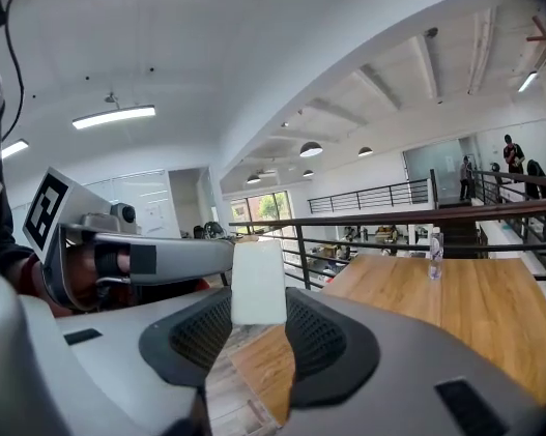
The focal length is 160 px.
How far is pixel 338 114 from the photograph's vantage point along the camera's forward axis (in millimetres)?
3850

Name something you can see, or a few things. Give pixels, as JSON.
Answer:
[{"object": "small bottle", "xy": [434, 249]}]

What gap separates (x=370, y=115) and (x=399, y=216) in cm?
543.1

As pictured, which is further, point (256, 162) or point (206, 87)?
point (256, 162)

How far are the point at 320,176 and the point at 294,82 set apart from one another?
598.8cm

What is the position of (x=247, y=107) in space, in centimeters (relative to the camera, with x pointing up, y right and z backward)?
(149.8, -33.1, -182.6)

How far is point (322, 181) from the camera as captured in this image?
22.186 ft

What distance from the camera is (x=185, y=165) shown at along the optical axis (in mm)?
2691

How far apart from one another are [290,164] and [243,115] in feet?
15.040

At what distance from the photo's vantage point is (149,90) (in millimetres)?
1614

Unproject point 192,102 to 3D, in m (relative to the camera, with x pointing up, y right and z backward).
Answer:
(2.185, -1.484, -2.300)

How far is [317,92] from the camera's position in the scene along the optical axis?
113.9 centimetres

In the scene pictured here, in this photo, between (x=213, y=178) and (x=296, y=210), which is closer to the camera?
(x=213, y=178)

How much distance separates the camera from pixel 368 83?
272.8cm

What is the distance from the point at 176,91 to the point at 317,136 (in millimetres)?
4485

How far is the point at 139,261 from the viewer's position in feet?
0.258

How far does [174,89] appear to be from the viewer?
6.051ft

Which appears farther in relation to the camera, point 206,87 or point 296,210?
point 296,210
